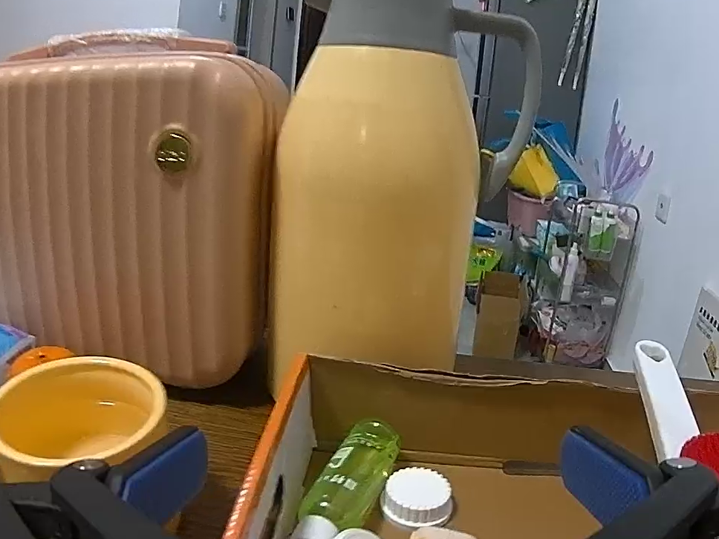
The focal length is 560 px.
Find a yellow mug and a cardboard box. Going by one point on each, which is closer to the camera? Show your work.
Yellow mug: pixel (84, 407), depth ≈ 27.4 cm
Cardboard box: pixel (500, 289), depth ≈ 209.4 cm
Comparison: 27.4 < 209.4
Answer: yellow mug
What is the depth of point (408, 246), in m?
0.339
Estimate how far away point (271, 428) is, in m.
0.249
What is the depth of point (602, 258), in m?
1.862
